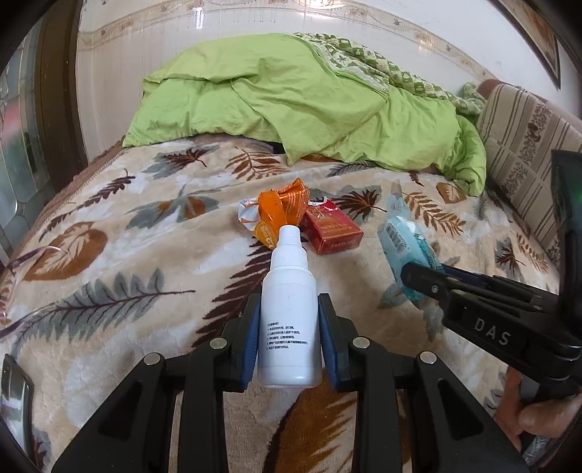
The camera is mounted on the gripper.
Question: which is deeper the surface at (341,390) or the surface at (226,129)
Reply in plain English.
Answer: I'd go with the surface at (226,129).

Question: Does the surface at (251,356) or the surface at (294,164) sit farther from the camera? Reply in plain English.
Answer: Looks like the surface at (294,164).

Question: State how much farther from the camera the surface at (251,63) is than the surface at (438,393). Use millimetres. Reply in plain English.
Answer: The surface at (251,63) sits 316 mm further back.

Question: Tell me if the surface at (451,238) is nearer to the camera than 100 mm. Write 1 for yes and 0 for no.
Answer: 0

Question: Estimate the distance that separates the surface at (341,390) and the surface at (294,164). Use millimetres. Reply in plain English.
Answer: Roughly 415 mm in a straight line.

